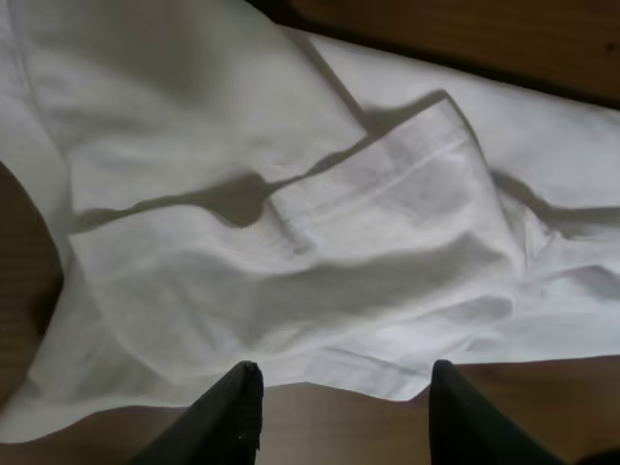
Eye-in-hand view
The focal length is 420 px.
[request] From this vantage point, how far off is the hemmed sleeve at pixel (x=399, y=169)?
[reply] 173 mm
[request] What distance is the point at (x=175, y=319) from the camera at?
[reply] 166 mm
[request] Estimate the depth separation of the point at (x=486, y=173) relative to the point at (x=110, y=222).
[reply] 31 mm
